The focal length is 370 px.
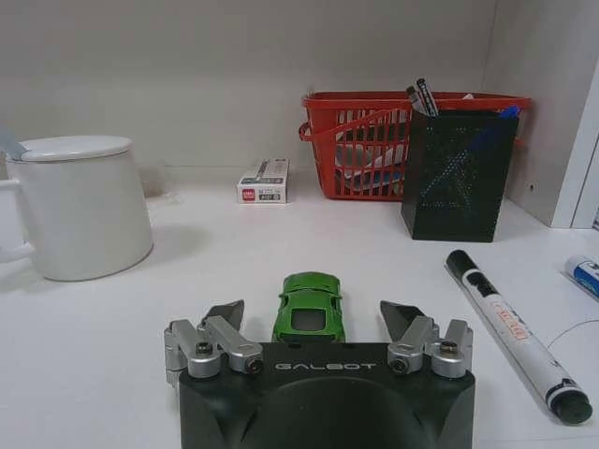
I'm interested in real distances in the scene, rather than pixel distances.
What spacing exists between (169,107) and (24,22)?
0.24 meters

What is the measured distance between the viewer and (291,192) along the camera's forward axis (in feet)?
1.55

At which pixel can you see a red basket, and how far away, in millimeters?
(372, 139), 395 millimeters

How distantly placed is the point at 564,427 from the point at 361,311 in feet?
0.37

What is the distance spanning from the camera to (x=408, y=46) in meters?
0.52

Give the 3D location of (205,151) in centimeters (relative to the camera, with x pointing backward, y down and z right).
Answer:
(-60.0, -12.5, -14.7)

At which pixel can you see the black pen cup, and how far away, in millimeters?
(458, 173), 306 millimeters

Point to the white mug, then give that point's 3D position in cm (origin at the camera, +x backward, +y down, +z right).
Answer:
(81, 207), at (-25.5, -1.4, -15.0)

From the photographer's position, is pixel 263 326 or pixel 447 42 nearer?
pixel 263 326

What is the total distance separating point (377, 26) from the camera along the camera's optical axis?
0.51 m

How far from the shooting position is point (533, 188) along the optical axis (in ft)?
1.27

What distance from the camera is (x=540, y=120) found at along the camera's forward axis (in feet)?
1.24

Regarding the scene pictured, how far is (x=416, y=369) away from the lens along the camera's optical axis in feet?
0.40

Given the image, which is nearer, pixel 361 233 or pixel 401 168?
pixel 361 233

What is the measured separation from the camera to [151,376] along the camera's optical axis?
7.30 inches

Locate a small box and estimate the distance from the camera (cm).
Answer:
(264, 181), 44.2 cm

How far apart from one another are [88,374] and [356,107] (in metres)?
0.33

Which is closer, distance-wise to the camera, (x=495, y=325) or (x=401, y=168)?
(x=495, y=325)

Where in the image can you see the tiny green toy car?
(309, 307)

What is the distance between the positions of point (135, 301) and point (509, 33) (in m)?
0.52

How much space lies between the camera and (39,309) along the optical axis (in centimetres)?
24.0

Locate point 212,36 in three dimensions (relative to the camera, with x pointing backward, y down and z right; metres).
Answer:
(-0.533, -0.280, -0.121)
